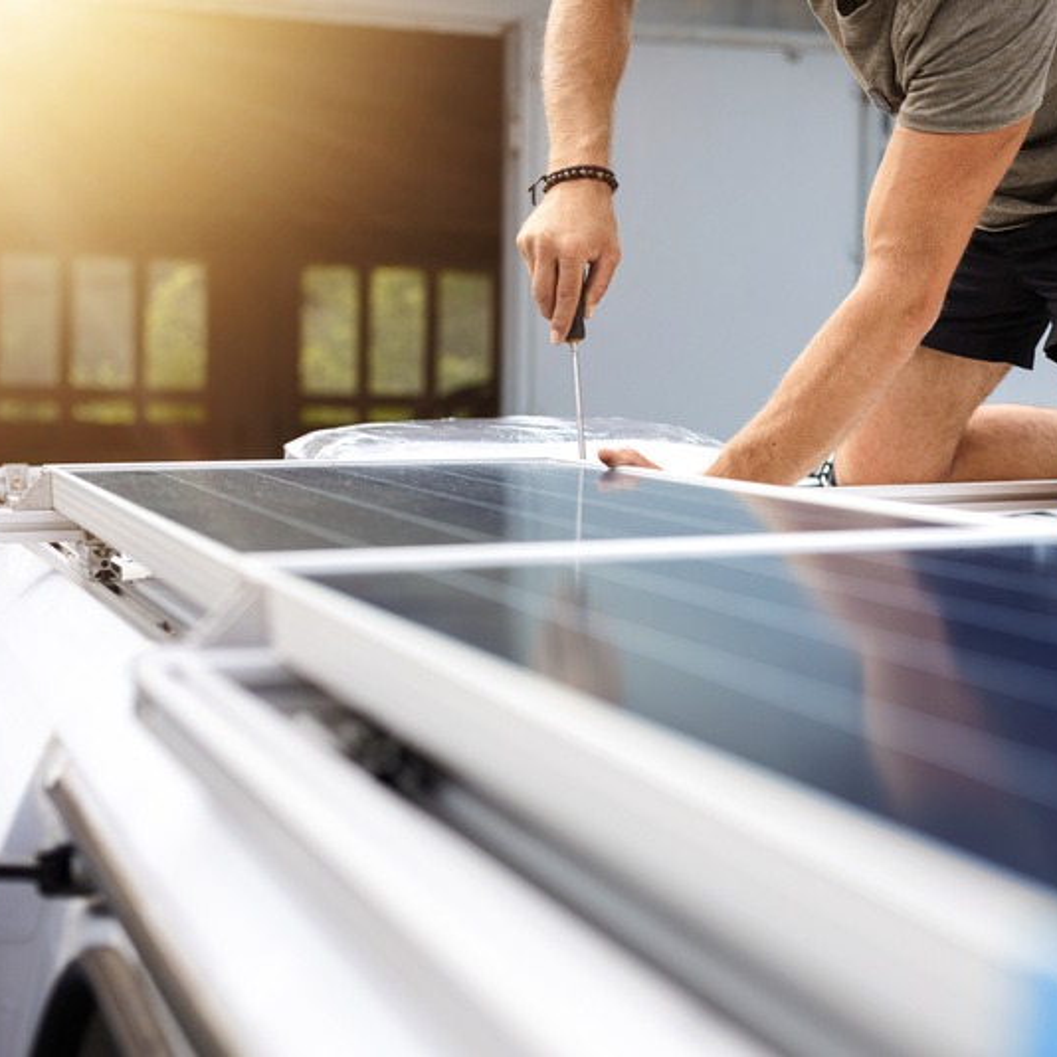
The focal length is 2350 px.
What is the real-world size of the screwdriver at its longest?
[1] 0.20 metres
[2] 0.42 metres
[1]
